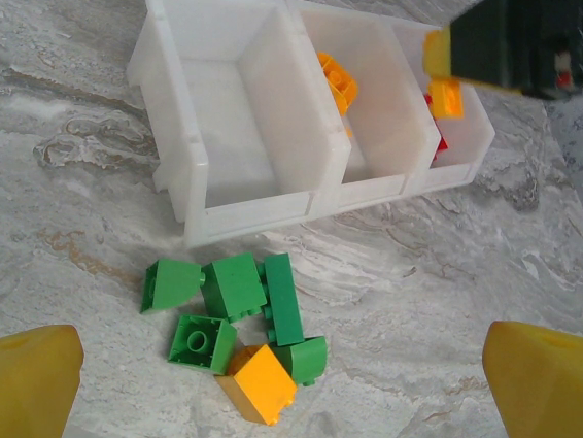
Operator: Relative to the orange lego at pixel (256, 384), is the gripper positioned on the left or the right in this image?
A: right
B: left
Robot: A: right
Operator: For the gripper to avoid the orange lego at pixel (256, 384), is the correct image-space direction down or up?
A: up
B: down
Robot: A: up
Operator: Which horizontal direction in the frame should the gripper slide to line up with the green lego at pixel (204, 339)?
A: right
B: left
Robot: B: left
Operator: Is the green brick at pixel (174, 281) positioned on the right of my jaws?
A: Yes
B: No
Robot: B: No
Operator: Does the gripper overshoot the orange lego at pixel (256, 384) with its fingertips when it advances 80 millimeters in its pointing direction?
A: No
B: Yes
Robot: A: No
Operator: Image-space vertical direction of the green brick at pixel (174, 281) relative to the orange lego at pixel (256, 384): up or down?
A: down
B: up
Robot: B: up
